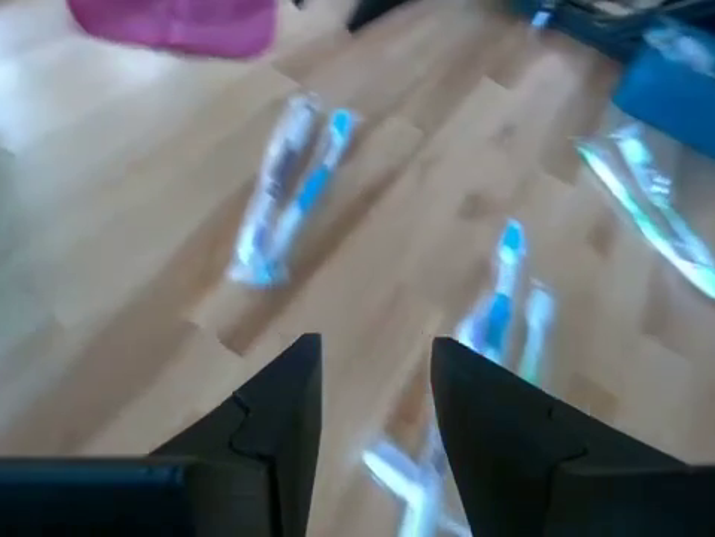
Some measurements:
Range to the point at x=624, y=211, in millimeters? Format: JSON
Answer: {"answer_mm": 462}
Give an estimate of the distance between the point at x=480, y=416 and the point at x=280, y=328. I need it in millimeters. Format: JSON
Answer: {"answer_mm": 233}
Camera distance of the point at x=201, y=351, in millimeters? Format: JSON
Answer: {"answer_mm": 277}
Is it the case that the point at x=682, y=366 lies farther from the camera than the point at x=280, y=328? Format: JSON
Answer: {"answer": true}
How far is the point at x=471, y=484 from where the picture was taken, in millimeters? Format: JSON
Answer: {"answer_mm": 82}
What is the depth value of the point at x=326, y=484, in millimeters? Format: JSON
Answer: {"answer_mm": 256}
